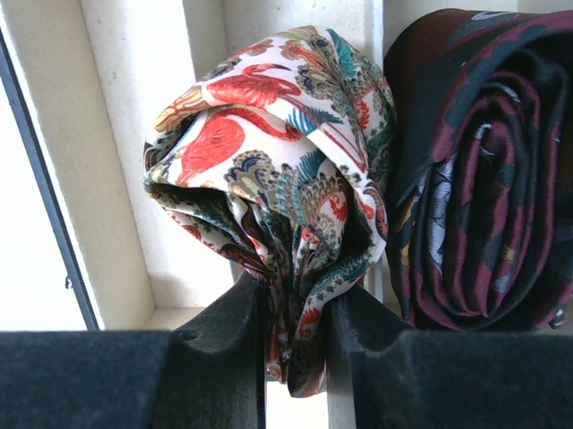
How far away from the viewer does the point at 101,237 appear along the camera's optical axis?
16.8cm

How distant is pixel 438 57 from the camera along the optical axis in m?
0.107

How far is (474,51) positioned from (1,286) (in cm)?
25.9

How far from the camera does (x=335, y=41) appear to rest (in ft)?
0.371

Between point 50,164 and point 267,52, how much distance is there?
0.311ft

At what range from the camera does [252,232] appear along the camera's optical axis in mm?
94

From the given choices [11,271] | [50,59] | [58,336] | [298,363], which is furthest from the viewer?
[11,271]

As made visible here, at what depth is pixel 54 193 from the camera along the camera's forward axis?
144 millimetres

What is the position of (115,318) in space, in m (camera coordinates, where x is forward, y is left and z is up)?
(0.175, 0.076, -0.046)

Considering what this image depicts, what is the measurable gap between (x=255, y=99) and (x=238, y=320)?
4.6 centimetres

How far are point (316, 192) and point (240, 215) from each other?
0.020m

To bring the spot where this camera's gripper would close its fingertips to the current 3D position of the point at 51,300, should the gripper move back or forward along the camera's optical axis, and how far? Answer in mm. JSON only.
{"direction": "forward", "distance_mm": 76}

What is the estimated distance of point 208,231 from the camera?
98 millimetres

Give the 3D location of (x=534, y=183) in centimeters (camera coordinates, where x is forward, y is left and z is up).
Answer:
(11.3, -7.4, 0.9)

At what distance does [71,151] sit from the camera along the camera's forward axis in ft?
0.494

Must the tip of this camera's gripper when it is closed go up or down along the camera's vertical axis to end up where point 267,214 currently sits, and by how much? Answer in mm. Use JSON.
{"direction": "up", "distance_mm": 18}

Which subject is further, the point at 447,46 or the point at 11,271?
the point at 11,271

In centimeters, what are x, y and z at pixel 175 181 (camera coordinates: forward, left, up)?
(8.2, 2.3, 0.7)

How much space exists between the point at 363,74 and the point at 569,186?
0.066 meters

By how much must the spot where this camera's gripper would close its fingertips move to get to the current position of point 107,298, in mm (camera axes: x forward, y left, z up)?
(21, 82, -19)

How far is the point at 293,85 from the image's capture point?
0.083 m

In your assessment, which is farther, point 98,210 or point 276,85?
point 98,210

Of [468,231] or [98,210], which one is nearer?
[468,231]

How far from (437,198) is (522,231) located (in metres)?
0.029

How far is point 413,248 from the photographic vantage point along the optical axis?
0.408 ft

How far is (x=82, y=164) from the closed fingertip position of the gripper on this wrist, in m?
0.094

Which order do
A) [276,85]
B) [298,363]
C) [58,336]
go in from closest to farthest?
[58,336]
[276,85]
[298,363]
